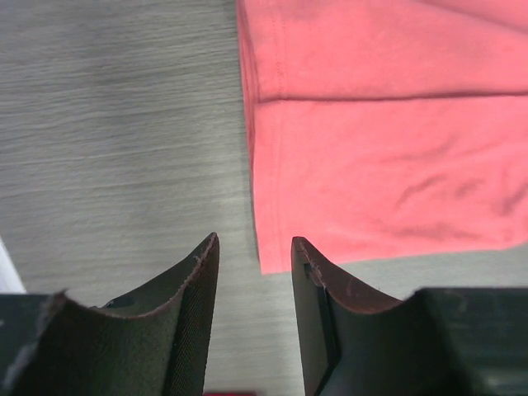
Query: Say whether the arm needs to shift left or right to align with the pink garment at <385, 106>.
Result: Right.
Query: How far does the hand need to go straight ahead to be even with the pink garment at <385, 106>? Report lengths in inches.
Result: 4.7 in.
